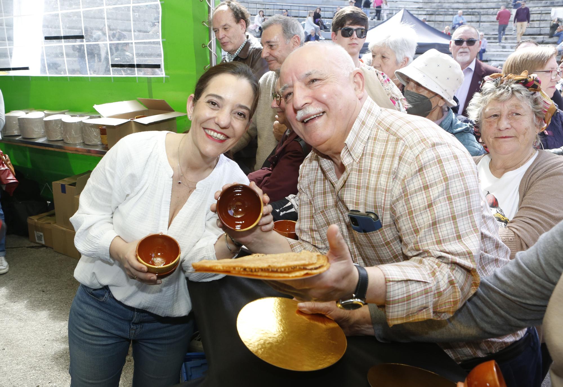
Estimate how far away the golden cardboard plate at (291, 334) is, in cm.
111.9
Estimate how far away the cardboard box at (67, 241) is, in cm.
414.5
